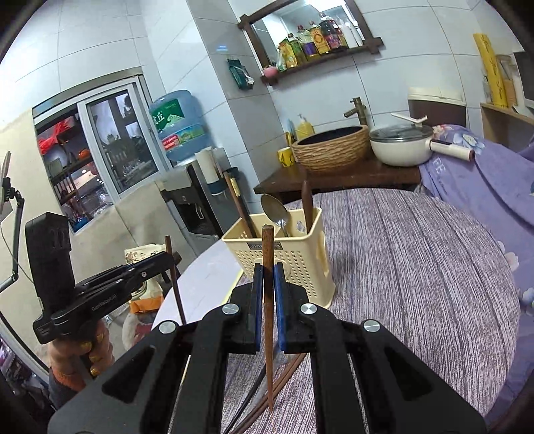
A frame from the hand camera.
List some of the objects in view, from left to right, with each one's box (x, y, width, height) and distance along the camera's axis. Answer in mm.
blue water jug: [150, 90, 62, 72], 906 mm
paper towel roll: [195, 147, 24, 37], 919 mm
beige plastic basket: [222, 208, 113, 100], 250 mm
metal spoon: [261, 194, 28, 43], 309 mm
yellow mug: [277, 147, 18, 20], 1186 mm
brown woven basin: [291, 126, 79, 47], 759 mm
yellow soap bottle: [296, 114, 19, 26], 1136 mm
bronze faucet: [344, 97, 24, 28], 871 mm
white cooking pot: [369, 113, 106, 54], 540 mm

